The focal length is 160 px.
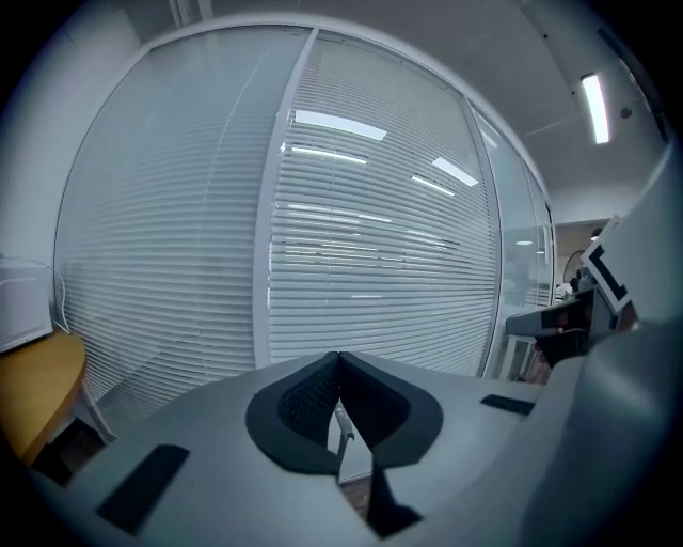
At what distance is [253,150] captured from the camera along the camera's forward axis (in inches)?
12.93

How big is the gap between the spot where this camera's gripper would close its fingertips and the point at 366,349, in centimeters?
35.1

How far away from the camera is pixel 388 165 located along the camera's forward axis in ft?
1.41

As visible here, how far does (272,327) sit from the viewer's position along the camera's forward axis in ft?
1.16

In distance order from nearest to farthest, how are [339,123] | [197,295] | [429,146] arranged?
[197,295] → [339,123] → [429,146]

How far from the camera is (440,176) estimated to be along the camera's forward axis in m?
0.49

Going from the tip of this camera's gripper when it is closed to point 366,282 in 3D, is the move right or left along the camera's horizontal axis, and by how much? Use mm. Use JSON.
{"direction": "right", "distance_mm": 59}

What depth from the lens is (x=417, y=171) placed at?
461 millimetres

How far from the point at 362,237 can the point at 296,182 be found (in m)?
0.22

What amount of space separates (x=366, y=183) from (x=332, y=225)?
16.5 centimetres

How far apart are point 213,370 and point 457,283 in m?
0.80

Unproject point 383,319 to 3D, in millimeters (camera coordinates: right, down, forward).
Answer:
(119, 129, 430)

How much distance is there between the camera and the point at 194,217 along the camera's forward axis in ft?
0.97

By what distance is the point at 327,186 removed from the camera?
38.3 centimetres

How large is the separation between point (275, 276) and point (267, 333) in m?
0.14

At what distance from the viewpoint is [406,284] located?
44.9 centimetres

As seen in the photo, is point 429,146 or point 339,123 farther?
point 429,146

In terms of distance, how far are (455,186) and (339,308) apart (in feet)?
2.10

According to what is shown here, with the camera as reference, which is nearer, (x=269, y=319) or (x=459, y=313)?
(x=269, y=319)

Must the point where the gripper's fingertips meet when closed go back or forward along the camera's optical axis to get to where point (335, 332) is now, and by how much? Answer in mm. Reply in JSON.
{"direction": "forward", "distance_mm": 283}

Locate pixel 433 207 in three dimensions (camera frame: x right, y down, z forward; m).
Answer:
(0.315, -0.223, 0.479)

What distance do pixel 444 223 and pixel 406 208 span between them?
17.3 centimetres

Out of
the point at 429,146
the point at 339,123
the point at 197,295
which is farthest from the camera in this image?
the point at 429,146

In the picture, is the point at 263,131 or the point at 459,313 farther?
the point at 459,313

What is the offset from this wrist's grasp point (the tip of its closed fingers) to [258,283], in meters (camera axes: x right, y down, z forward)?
(-0.193, -0.031, 0.232)

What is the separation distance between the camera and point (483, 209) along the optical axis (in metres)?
0.57

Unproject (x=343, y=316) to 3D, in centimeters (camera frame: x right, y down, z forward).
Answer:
(0.6, 10.9, 39.8)
